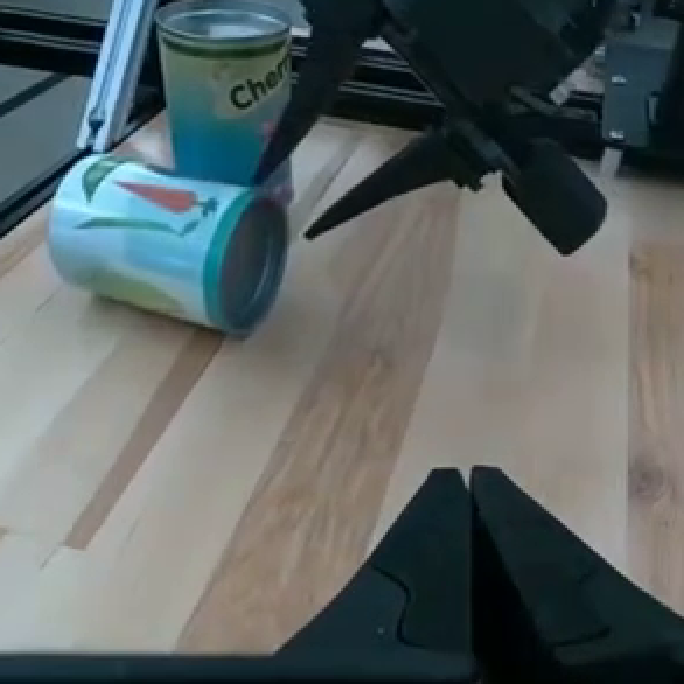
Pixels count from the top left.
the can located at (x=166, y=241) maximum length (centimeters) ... 10
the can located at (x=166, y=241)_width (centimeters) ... 6
